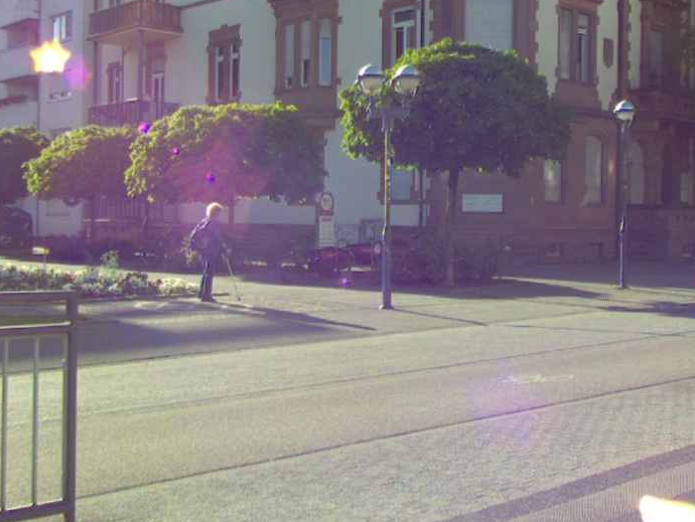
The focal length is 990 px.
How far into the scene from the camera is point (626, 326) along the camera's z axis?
13103mm

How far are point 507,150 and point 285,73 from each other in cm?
1450

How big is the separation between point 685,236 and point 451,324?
21123mm

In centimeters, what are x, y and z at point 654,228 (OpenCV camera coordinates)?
(999, -106, 3297)

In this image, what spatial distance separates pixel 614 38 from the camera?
33.2m

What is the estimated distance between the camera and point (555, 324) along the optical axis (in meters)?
13.7

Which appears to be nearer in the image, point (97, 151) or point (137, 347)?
point (137, 347)

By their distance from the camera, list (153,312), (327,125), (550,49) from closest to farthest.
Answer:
(153,312) → (550,49) → (327,125)

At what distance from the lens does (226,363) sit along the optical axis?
984cm

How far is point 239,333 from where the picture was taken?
1240cm

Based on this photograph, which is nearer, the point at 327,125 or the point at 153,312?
the point at 153,312

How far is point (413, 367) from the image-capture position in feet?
30.0

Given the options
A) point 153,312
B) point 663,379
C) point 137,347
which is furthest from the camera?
point 153,312

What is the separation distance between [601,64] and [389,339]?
76.6ft

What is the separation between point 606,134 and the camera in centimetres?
3339

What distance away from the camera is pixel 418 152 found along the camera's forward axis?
2072 centimetres

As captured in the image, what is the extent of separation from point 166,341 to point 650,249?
2473cm

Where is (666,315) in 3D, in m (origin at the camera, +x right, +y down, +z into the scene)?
(4.66, 0.76, 14.89)

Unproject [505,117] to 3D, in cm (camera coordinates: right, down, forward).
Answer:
(310, -272, 1965)

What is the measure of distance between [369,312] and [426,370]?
6.18 m

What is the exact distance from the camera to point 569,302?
1766 centimetres

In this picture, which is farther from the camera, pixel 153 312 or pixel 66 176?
pixel 66 176

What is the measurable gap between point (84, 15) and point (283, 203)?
56.2 feet
